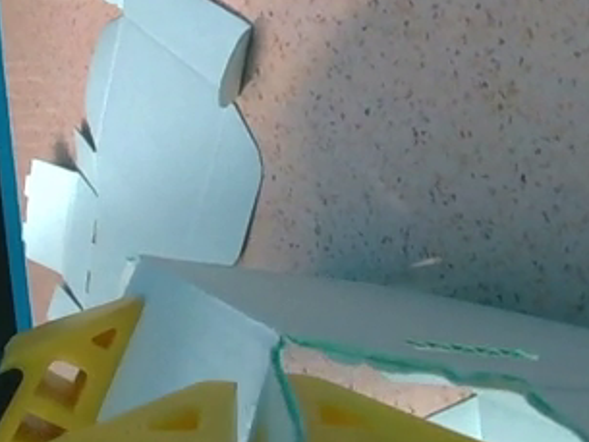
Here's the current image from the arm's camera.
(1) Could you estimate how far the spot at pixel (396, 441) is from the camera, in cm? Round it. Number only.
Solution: 8
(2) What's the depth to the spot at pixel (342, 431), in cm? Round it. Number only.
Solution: 8
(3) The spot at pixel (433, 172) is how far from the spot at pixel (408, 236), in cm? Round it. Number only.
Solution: 3
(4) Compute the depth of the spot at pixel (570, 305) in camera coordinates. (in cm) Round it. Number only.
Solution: 24
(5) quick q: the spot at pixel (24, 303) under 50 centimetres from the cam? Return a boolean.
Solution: False
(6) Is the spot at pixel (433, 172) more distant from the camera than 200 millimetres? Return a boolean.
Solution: True
